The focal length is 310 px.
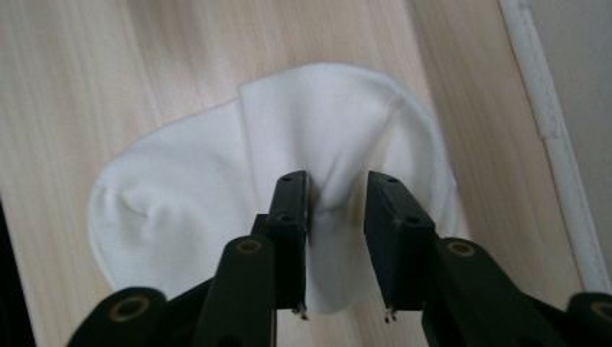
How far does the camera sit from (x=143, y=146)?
0.145 m

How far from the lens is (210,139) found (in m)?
0.142

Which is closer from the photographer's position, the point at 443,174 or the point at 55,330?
the point at 443,174

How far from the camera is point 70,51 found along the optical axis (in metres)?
0.149

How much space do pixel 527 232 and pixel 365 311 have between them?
0.250 feet

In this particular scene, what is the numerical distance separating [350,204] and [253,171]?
41 millimetres

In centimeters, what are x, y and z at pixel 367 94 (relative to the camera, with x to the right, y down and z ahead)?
(2.1, -2.7, 10.7)

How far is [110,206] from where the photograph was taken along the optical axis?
0.146m

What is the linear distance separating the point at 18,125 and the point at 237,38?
0.115m

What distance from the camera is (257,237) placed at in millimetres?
73

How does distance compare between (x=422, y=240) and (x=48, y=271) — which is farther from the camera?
(x=48, y=271)

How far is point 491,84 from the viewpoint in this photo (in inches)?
5.26

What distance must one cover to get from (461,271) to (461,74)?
0.103 meters

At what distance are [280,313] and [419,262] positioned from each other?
8.6cm

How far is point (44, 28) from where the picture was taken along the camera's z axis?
0.150 m

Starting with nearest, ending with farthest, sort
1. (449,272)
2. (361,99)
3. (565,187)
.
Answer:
(449,272), (361,99), (565,187)

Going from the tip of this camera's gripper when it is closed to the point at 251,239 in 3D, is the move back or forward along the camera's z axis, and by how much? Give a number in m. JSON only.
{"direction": "back", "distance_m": 0.040}

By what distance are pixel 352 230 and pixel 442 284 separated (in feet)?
0.189

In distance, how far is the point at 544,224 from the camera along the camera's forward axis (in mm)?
131

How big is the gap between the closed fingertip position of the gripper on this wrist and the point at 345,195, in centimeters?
0.6

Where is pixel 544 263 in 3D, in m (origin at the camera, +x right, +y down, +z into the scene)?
(0.101, 0.038, 0.131)

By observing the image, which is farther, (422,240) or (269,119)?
(269,119)

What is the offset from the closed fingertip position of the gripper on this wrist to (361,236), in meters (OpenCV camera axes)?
(0.013, 0.018, 0.008)

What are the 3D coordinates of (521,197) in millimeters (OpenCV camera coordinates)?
(92, 10, 132)

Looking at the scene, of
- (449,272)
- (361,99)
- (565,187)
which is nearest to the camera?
(449,272)

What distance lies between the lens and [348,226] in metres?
0.118

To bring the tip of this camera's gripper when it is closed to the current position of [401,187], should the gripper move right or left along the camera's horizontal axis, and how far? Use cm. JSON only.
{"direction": "right", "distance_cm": 1.9}
